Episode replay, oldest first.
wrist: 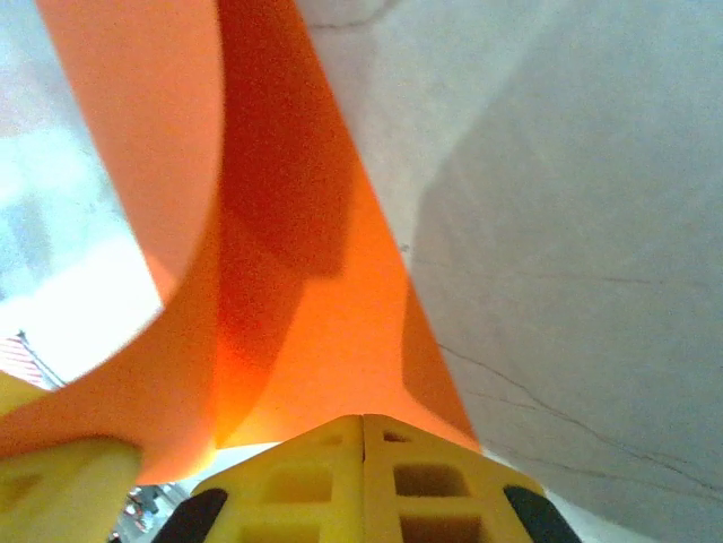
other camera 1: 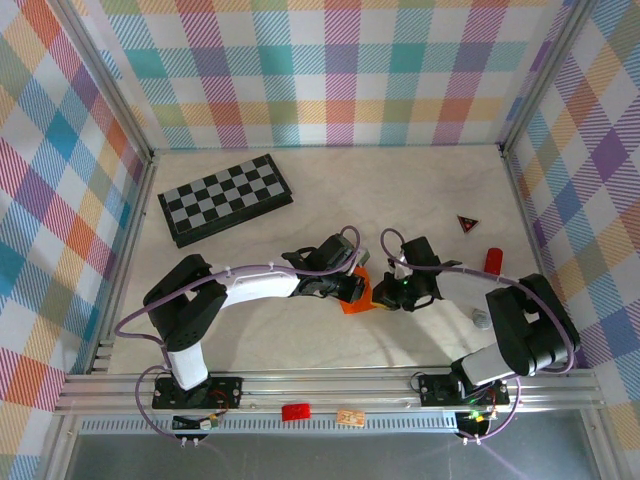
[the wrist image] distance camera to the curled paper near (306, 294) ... 106 millimetres.
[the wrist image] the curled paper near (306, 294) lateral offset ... 13 millimetres to the left.
